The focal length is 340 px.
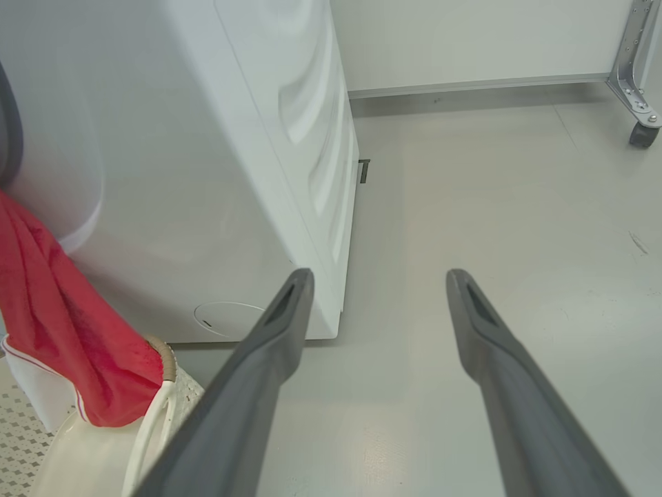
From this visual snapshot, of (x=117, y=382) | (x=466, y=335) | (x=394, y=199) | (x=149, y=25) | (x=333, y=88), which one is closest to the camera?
(x=466, y=335)

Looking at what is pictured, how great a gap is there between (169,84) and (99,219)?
150 mm

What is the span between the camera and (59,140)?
250mm

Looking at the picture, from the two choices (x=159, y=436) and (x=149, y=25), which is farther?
(x=159, y=436)

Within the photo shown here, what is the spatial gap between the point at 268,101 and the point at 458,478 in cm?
39.3

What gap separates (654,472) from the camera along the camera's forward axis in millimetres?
282

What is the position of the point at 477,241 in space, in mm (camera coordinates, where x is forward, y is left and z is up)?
(512, -231, 11)

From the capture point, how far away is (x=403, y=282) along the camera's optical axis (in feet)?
1.612

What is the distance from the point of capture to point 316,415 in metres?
0.401

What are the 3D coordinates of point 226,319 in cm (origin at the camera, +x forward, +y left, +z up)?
(40.9, 12.1, -8.4)

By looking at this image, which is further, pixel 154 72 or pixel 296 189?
pixel 296 189

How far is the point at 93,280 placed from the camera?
0.362 m

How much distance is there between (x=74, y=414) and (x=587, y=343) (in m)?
0.659

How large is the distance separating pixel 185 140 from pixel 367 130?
61.9 cm

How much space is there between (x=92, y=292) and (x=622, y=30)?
0.928 meters

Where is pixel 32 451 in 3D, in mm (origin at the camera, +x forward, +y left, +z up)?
(428, 365, -247)

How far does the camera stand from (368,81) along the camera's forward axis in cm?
72.4

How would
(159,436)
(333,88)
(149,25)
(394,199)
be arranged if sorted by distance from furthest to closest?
(394,199) → (333,88) → (159,436) → (149,25)

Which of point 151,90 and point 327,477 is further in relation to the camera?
point 327,477

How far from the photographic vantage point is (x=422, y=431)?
36.0cm

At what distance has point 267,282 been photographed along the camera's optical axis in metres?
0.339

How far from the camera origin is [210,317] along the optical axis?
406 millimetres

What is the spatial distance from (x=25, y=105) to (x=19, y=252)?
4.83 inches
